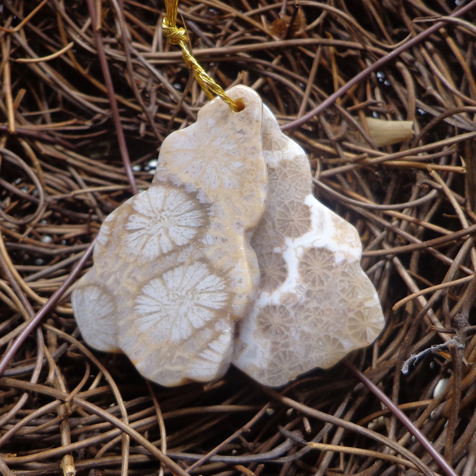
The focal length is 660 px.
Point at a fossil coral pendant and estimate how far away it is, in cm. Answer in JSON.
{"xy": [217, 267], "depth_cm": 8.2}
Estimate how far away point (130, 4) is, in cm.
10.6
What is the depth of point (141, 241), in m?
0.087
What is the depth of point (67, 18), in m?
0.103
